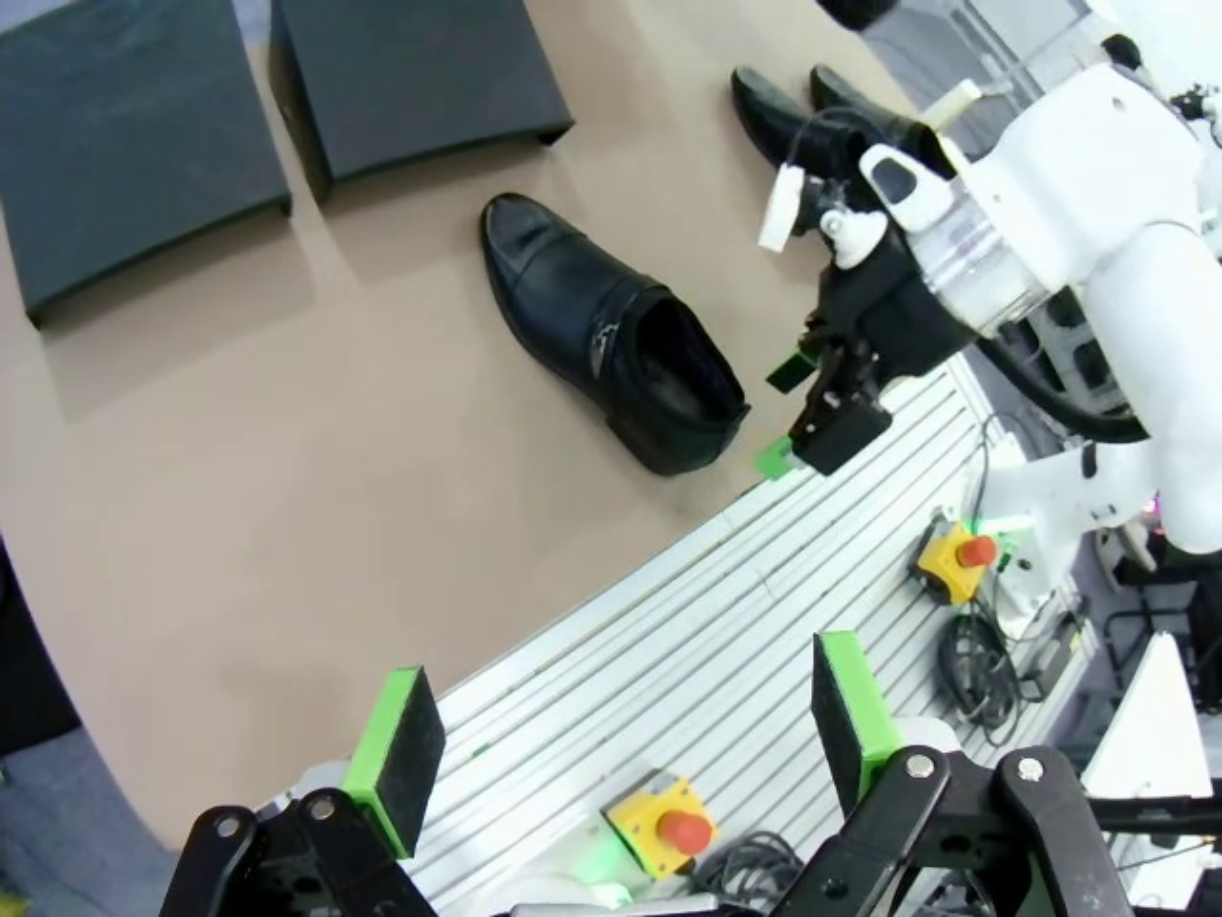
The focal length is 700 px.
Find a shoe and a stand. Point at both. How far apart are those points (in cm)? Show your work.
Shoe: at (611, 335), depth: about 48.4 cm
Stand: at (136, 142), depth: about 36.5 cm
Offset across the image: about 35.7 cm
Depth offset = 48.4 - 36.5 = 11.9 cm
Distance = sqrt(offset across the image^2 + depth offset^2) = sqrt(35.7^2 + 11.9^2) = 37.6 cm
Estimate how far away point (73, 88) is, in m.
0.335
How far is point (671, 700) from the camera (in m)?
0.665
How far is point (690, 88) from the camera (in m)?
0.694
